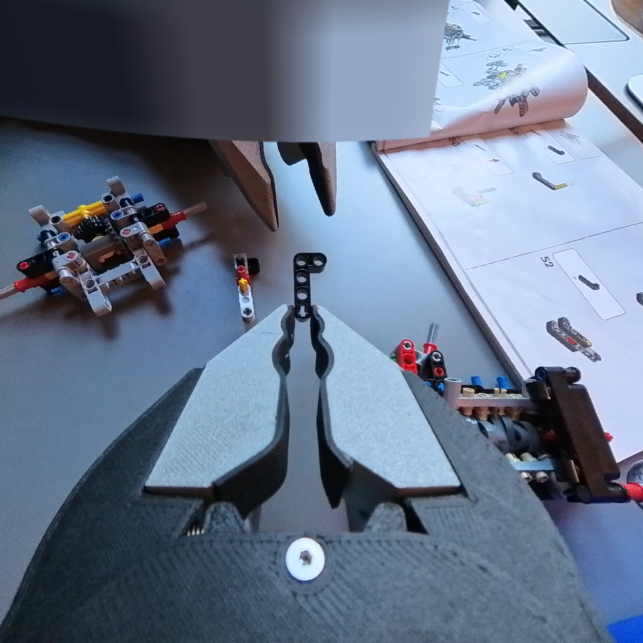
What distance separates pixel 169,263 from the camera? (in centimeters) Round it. 21 cm from the camera.
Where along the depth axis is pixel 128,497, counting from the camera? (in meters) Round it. 0.06 m from the camera.
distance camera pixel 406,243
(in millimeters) It's about 239 mm away.
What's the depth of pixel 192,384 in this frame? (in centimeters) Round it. Approximately 9 cm.
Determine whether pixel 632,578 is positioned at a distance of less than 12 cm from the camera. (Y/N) N
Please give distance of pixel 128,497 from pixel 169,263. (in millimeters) My estimate is 180 mm.
